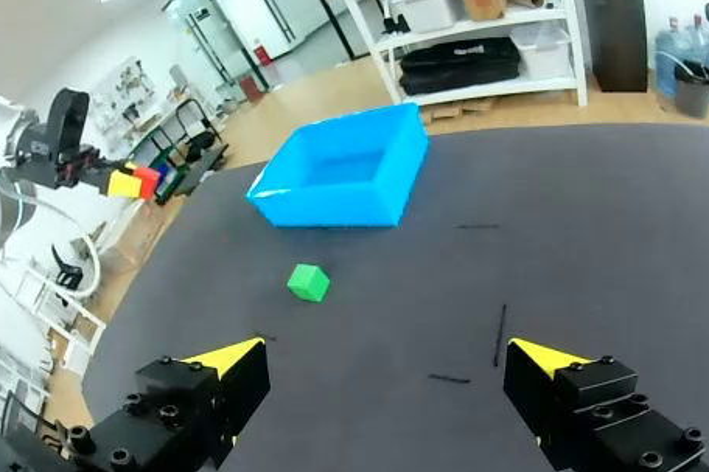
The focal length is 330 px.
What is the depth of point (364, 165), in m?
0.501
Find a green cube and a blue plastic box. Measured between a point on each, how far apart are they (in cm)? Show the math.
Green cube: pixel (310, 281), depth ≈ 34.6 cm
Blue plastic box: pixel (344, 171), depth ≈ 51.3 cm
Difference across the image ≈ 15.0 cm
Depth difference = 51.3 - 34.6 = 16.7 cm
Distance = sqrt(difference across the image^2 + depth difference^2) = sqrt(15.0^2 + 16.7^2) = 22.4 cm
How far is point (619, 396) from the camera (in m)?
0.063
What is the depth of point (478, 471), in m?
0.191
